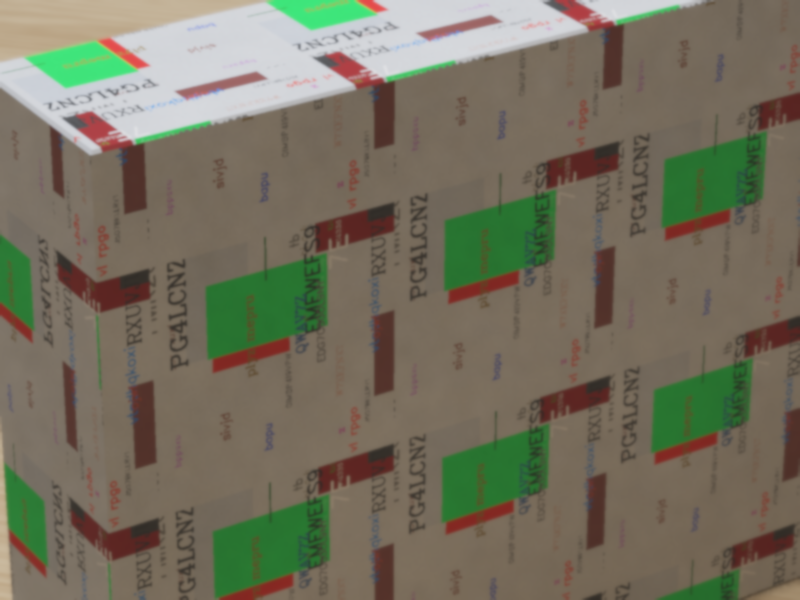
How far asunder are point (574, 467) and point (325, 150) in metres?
0.127

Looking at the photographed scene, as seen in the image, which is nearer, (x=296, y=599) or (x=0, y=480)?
(x=296, y=599)

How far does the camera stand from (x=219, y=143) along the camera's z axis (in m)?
0.671

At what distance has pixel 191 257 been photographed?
0.679 metres

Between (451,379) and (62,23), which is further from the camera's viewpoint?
(62,23)

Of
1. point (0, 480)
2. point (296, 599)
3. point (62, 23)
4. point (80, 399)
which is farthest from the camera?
point (62, 23)

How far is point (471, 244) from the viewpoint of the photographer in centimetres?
72.2

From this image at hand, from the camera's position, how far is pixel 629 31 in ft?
2.371

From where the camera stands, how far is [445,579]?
0.760 m

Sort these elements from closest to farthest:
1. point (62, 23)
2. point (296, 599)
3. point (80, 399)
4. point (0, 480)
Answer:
point (80, 399) → point (296, 599) → point (0, 480) → point (62, 23)

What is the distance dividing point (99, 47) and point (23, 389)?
82mm

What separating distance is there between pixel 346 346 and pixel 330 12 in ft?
0.260

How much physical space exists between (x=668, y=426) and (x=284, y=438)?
117mm

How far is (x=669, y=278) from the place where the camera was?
29.98 inches

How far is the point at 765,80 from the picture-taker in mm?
753

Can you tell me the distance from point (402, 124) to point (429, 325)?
54 millimetres

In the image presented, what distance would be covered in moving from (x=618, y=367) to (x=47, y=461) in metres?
0.146

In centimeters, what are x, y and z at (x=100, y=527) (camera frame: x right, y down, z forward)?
(-6.8, 5.2, 70.0)

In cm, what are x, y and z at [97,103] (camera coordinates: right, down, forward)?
(-6.6, -4.3, 67.6)

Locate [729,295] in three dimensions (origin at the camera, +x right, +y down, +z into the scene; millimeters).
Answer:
(83, -1, 775)

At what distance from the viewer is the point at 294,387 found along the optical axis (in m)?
0.709

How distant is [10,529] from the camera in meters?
0.748
